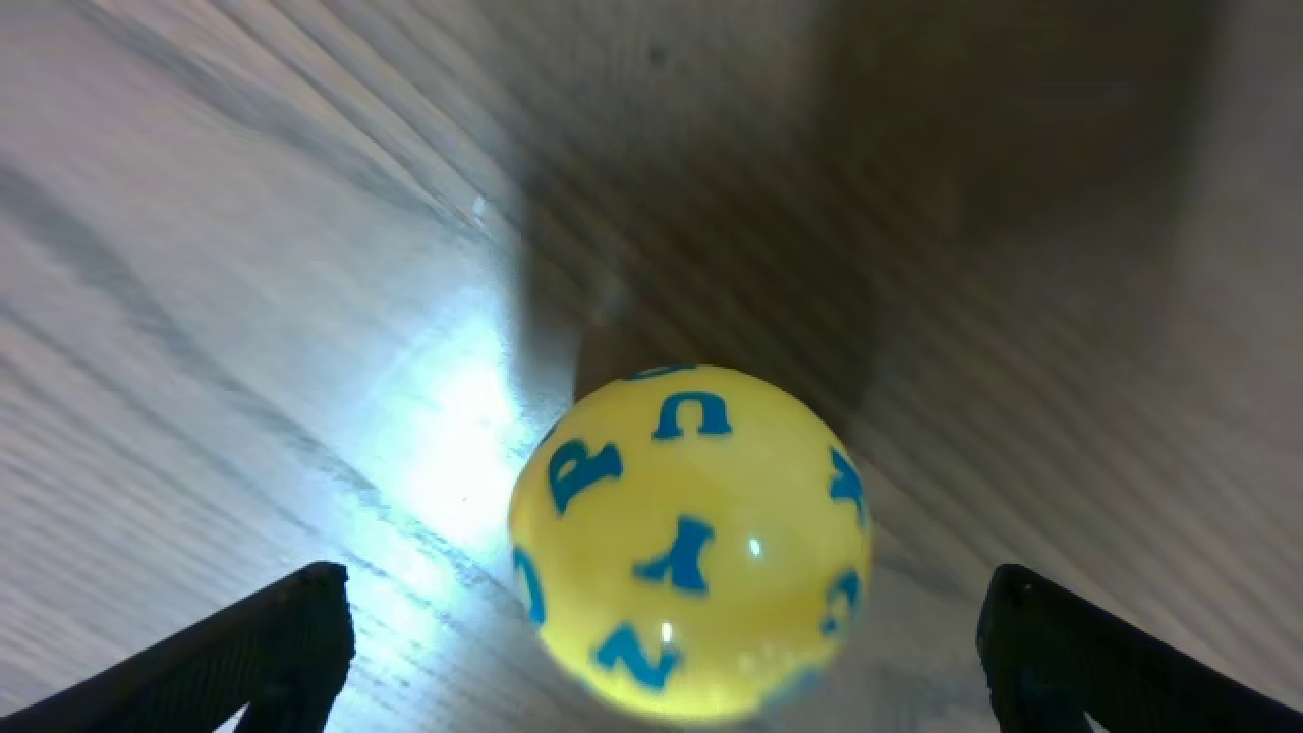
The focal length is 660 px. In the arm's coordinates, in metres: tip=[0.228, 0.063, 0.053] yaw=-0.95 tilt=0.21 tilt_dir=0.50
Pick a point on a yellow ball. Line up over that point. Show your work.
Yellow ball: at (689, 548)
Where the gripper would land: (648, 597)
Gap right in the image: about 0.006 m
Gap up in the image: about 0.007 m
Image right, in the arm's axes = (cos(yaw), sin(yaw)) = (cos(-0.95), sin(-0.95)) = (0.582, -0.813)
Image up, in the arm's axes = (-sin(yaw), cos(yaw)) = (0.813, 0.582)
Move = gap right * image right + gap up * image up = 0.006 * (0.582, -0.813) + 0.007 * (0.813, 0.582) = (0.009, -0.001) m
Target = tip + move = (0.228, 0.063) + (0.009, -0.001) = (0.237, 0.062) m
Distance to move = sqrt(0.009^2 + (-0.001)^2) = 0.009 m
Lined up to begin with (within 0.02 m)? 0.009 < 0.02, so yes
